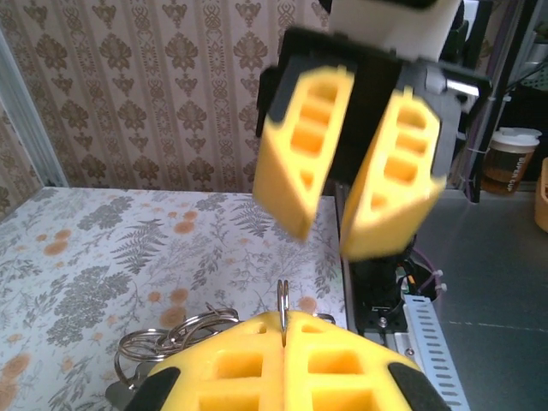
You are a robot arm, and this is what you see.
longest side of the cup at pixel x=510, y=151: 13.3 cm.
